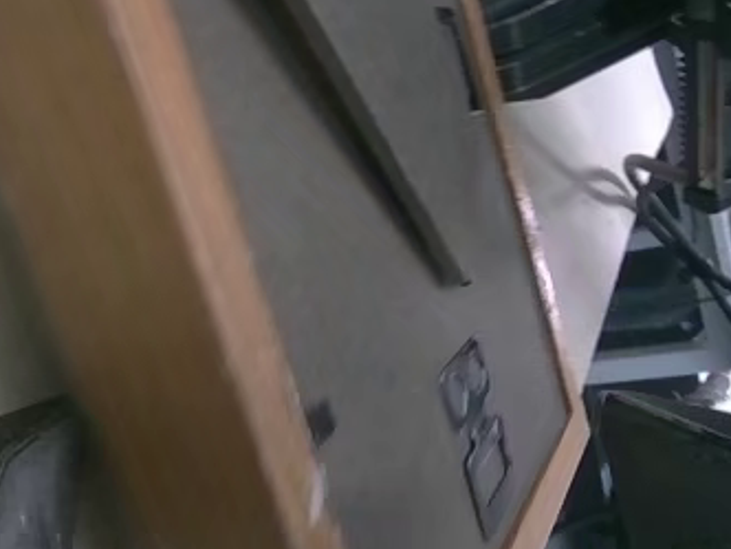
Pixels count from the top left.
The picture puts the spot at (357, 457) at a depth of 4 inches.
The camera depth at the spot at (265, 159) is 4 inches.
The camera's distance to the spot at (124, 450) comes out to 3 inches.
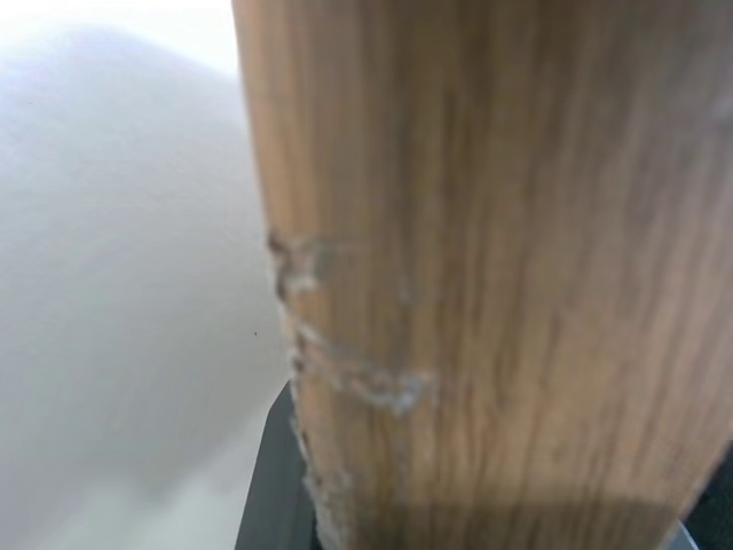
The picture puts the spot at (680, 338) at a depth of 2 inches.
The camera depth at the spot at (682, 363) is 2 inches.
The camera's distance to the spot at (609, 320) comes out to 2 inches.
